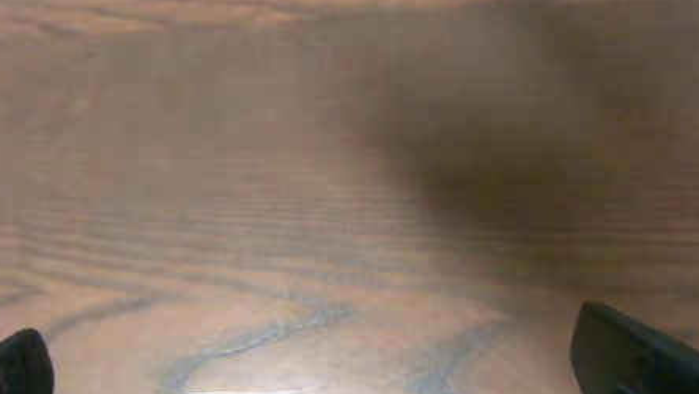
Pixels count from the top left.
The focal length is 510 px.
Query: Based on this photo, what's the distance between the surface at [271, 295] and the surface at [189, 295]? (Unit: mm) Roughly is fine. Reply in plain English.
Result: In the real scene, the surface at [271, 295] and the surface at [189, 295] are separated by 49 mm, point to point.
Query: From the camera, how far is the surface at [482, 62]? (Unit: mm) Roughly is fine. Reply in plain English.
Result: The image puts the surface at [482, 62] at a depth of 302 mm.
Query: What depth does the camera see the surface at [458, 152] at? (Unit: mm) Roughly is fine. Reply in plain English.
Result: As far as I can tell, the surface at [458, 152] is 291 mm from the camera.
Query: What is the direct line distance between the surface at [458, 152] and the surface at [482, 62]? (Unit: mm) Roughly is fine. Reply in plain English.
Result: The segment joining the surface at [458, 152] and the surface at [482, 62] has a length of 57 mm.
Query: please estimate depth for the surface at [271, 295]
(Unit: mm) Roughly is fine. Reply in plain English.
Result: Seen from the camera, the surface at [271, 295] lies at a depth of 284 mm.
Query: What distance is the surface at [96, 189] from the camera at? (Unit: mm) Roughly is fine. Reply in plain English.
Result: In camera coordinates, the surface at [96, 189] has a depth of 312 mm.
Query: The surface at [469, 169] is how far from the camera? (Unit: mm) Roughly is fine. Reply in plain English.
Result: The distance between the lens and the surface at [469, 169] is 288 mm.
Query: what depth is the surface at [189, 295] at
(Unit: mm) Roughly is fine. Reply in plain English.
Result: The surface at [189, 295] has a depth from the camera of 289 mm.
